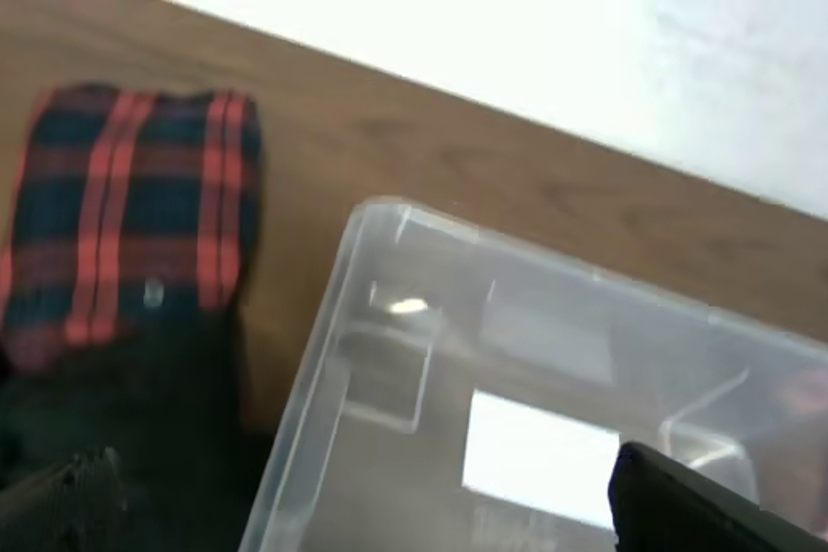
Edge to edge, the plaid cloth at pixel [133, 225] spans 16 centimetres.
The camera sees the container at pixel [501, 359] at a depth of 40 centimetres.
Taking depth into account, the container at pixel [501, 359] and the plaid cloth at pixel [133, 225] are 28 centimetres apart.
